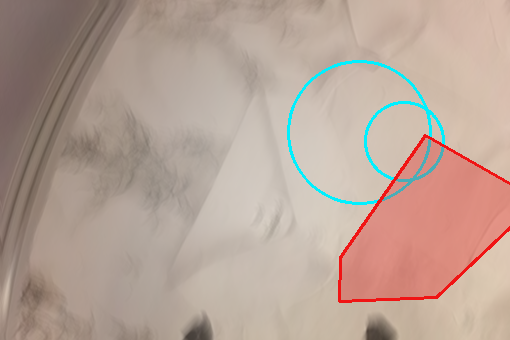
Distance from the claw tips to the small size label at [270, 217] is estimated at 13.9 cm.
